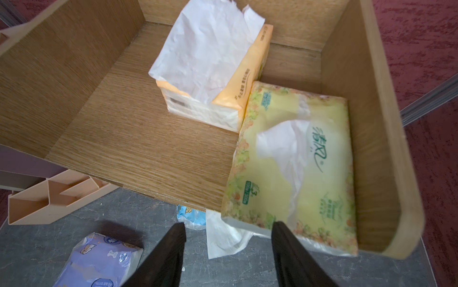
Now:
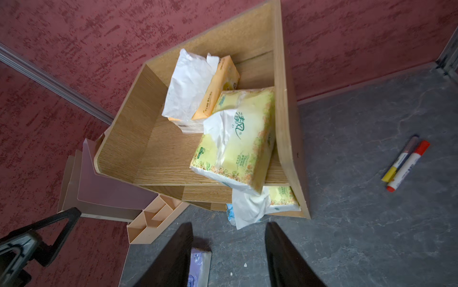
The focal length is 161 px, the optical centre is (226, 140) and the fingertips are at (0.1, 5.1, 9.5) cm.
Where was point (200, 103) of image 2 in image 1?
[230, 81]
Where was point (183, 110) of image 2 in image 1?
[196, 80]
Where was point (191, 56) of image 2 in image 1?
out of view
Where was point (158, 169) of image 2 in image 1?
[106, 151]
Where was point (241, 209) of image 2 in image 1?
[217, 230]
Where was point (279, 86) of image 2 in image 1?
[392, 127]
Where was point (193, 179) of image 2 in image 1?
[173, 191]
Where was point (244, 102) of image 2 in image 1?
[315, 113]
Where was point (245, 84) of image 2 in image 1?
[270, 76]
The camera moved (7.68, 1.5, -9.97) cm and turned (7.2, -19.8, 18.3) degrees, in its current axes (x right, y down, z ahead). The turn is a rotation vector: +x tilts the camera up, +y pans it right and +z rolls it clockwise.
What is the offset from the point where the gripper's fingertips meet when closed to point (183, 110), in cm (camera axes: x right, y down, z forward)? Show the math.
In image 1: (196, 80)
Lens distortion: small
Corrected for the turn = (196, 80) rotated by (-7.2, 19.8, -18.3) degrees = (238, 106)
Shift in x = 238 − 183 = 55 px
Pixels from centre = 238 − 226 = 12 px
Depth = (focal length × move right − pixels from centre × move ahead) / shift = (161 × 7.68 − 12 × (-9.97)) / 55 = (1236.48 − (-119.64)) / 55 = 1356.12 / 55 = 24.7 cm
Right of the camera ≈ -6.5 cm
Down from the camera ≈ -4.3 cm
Offset = (right, down, depth) − fingertips = (-6.5, -4.3, 24.7) − (0.1, 5.1, 9.5) = (-6.6, -9.4, 15.2) cm
Between the fingers? no
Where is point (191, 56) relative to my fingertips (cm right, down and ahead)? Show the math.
In image 1: out of view, so can't triangulate
Depth by eye ≈ 27.9 cm
Right of the camera ≈ -6.1 cm
Down from the camera ≈ -13.6 cm
Offset = (right, down, depth) − fingertips = (-6.1, -13.6, 27.9) − (0.1, 5.1, 9.5) = (-6.2, -18.7, 18.4) cm
Between the fingers? no
